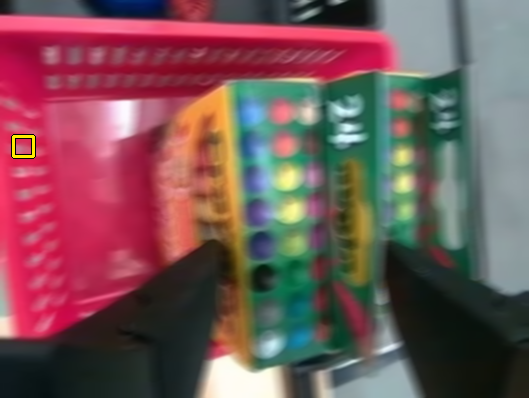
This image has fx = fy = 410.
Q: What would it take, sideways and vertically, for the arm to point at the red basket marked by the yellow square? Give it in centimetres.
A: Left by 9.0 centimetres, then up by 2.1 centimetres.
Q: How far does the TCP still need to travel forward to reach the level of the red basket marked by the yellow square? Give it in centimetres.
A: 3.4 centimetres.
